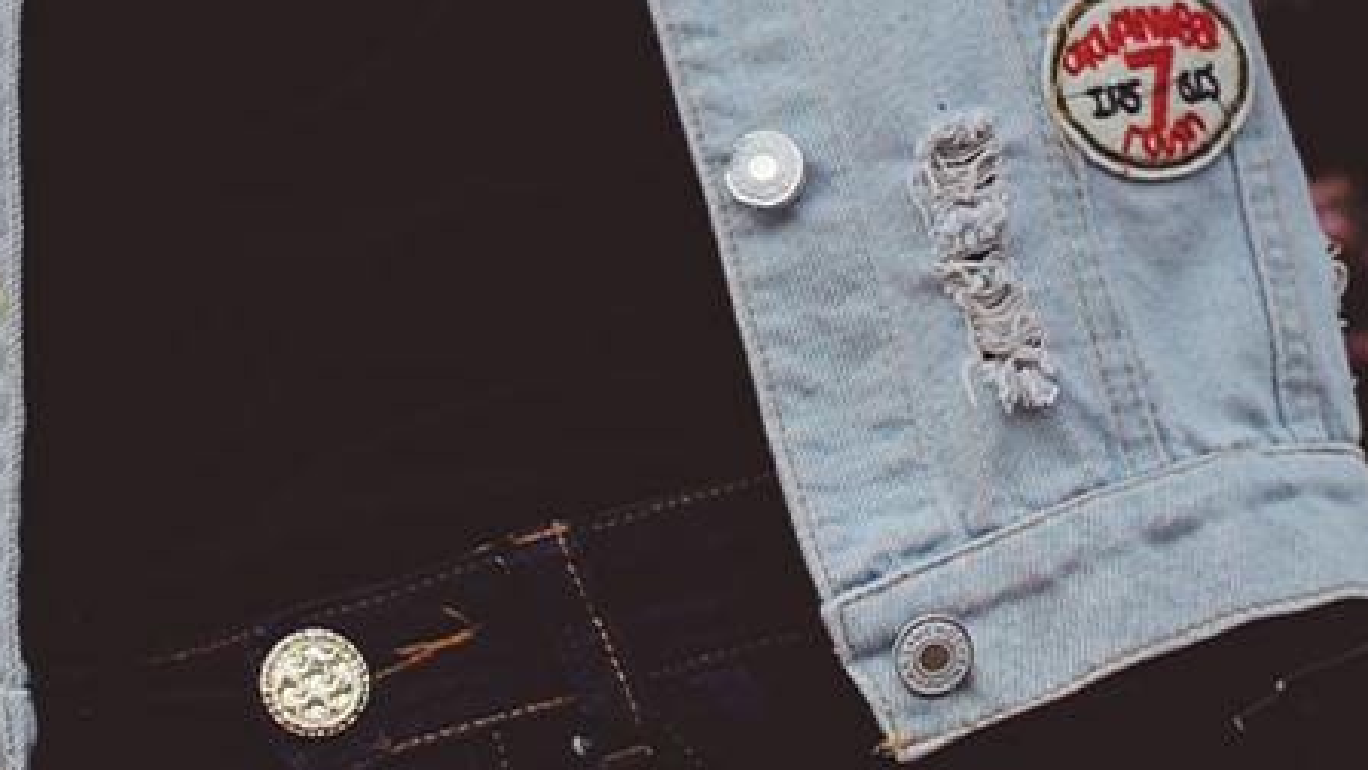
Q: What's the 3D distance the black t-shirt at column 340, row 19 to the belt loop at column 584, row 649, in cm? Number only.
A: 16.7
Q: What's the belt loop at column 584, row 649's width, in cm? Number only.
A: 1.4
Q: Depth to the black t-shirt, please. Measure in cm. Number only.
A: 80.6
Q: What distance is the belt loop at column 584, row 649 from the camera at, in cm? Number only.
A: 75.9
